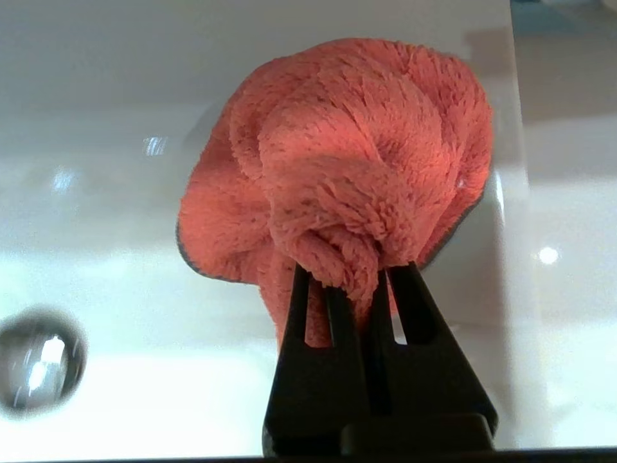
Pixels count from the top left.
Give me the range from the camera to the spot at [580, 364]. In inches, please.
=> 8.8 inches.
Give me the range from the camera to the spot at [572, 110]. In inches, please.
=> 8.9 inches.
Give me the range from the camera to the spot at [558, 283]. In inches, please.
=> 8.9 inches.
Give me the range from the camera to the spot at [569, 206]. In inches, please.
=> 8.9 inches.
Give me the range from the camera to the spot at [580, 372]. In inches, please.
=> 8.8 inches.
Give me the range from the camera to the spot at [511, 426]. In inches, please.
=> 8.8 inches.
